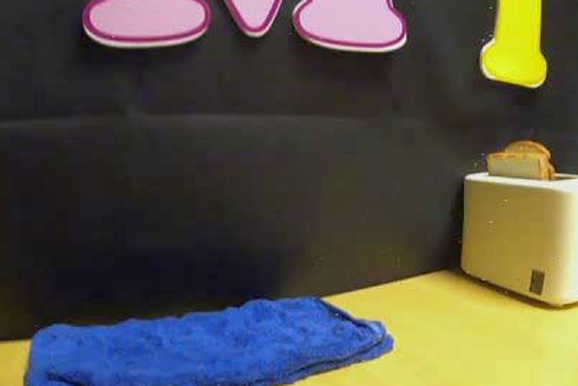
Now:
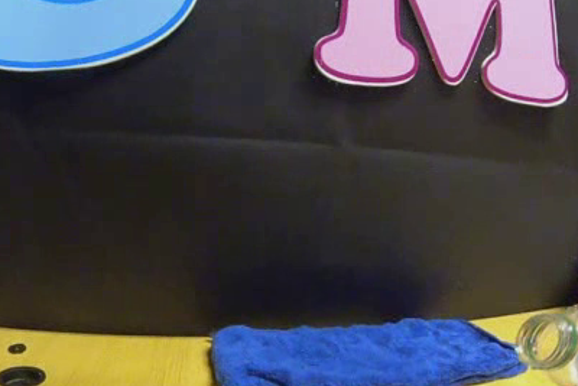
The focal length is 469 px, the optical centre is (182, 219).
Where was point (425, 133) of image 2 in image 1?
[230, 93]
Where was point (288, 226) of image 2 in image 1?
[80, 212]
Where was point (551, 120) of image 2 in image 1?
[390, 68]
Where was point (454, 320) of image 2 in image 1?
[304, 298]
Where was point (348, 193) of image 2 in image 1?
[143, 168]
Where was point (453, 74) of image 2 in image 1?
[255, 24]
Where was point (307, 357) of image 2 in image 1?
[123, 355]
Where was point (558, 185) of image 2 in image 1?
[410, 139]
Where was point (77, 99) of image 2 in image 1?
out of view
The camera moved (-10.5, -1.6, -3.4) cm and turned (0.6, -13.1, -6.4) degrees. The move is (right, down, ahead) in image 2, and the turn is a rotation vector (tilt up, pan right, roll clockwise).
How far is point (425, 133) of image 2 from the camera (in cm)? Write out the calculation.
In image 1: (230, 93)
Lens distortion: too large to triangulate
Estimated depth ≈ 44.1 cm
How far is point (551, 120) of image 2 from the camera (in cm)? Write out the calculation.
In image 1: (390, 68)
Lens distortion: too large to triangulate
Estimated depth ≈ 42.6 cm
